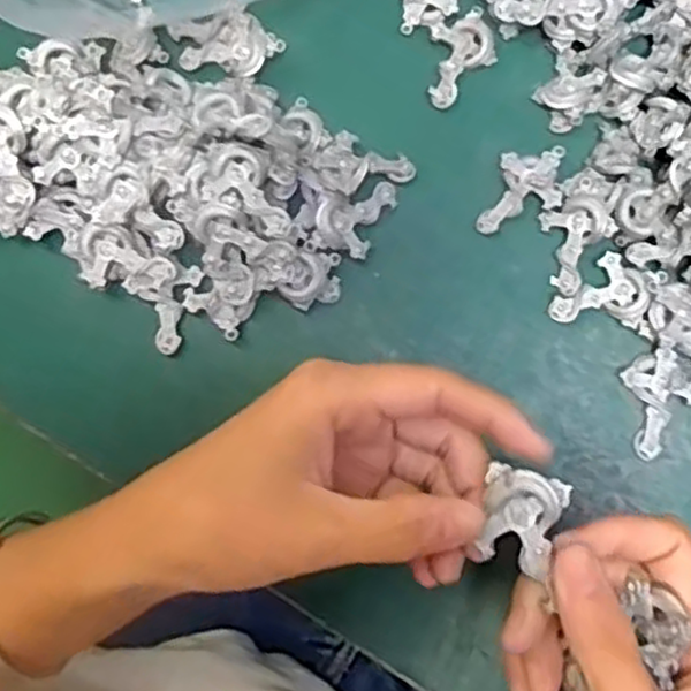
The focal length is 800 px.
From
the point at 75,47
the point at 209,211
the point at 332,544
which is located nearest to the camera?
the point at 332,544

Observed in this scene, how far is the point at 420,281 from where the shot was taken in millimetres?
364

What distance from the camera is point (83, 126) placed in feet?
1.11

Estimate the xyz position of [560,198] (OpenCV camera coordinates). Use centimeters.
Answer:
(9.7, -6.6, 35.4)

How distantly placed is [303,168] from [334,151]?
0.054ft

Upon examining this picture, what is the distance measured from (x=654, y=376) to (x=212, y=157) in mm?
213

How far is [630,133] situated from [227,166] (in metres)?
0.18

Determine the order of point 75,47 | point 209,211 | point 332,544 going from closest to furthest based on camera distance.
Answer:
point 332,544
point 209,211
point 75,47

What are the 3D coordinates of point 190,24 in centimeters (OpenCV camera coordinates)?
(-7.5, -15.6, 37.9)

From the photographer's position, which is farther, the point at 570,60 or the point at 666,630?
the point at 570,60

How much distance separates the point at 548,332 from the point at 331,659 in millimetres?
223

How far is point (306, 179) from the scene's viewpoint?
363 mm

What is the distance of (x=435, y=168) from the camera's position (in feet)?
1.21

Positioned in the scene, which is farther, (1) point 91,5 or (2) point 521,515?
(1) point 91,5

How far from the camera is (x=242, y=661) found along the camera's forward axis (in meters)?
0.43

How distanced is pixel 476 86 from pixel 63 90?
186 millimetres

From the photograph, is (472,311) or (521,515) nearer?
(521,515)

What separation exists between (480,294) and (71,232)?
0.19 meters

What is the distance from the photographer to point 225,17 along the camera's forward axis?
1.224ft

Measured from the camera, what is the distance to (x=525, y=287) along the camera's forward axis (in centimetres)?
36.0

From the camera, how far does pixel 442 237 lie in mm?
365

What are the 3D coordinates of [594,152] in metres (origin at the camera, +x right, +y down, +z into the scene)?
(0.115, -0.089, 0.358)

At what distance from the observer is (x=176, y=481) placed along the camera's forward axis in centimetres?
25.3
